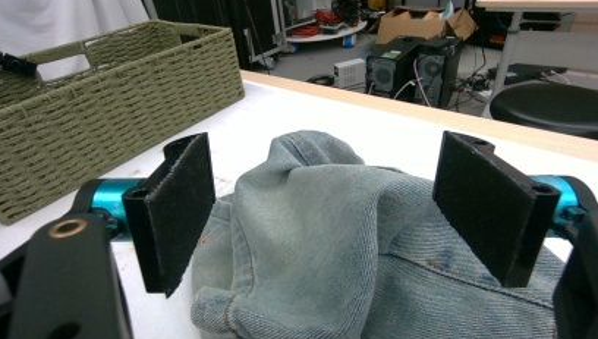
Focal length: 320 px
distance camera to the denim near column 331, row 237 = 151 mm
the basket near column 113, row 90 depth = 401 mm
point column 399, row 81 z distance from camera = 1633 mm
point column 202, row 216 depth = 101 mm
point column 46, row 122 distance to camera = 359 mm
